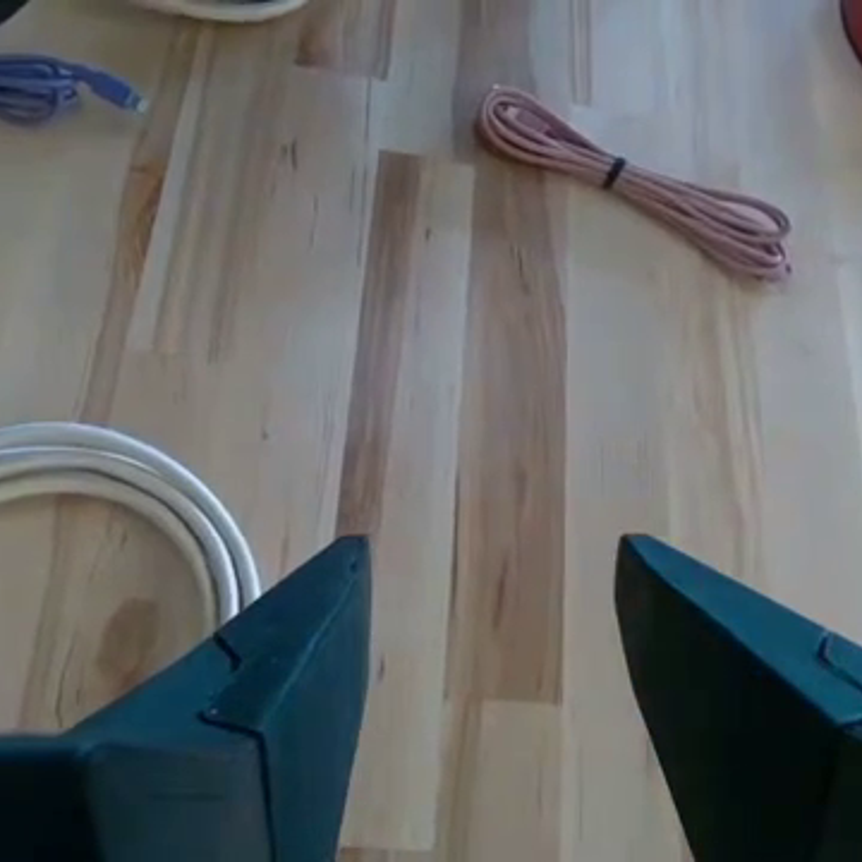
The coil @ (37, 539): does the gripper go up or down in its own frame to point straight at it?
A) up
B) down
B
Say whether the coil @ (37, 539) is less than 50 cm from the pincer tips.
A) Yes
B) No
A
